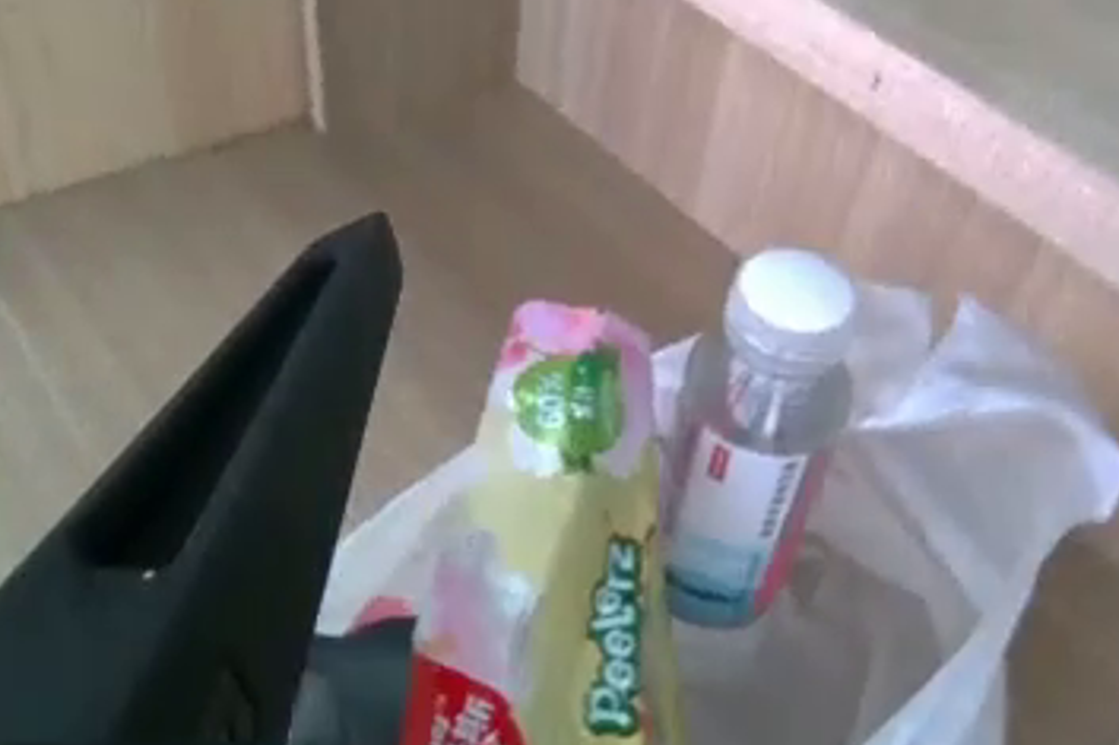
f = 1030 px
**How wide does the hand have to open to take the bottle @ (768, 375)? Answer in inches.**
2.0 inches

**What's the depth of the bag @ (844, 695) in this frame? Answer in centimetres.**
40.4 centimetres

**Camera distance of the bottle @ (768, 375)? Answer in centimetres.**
31.5 centimetres

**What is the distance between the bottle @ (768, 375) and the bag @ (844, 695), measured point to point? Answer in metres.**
0.165 metres

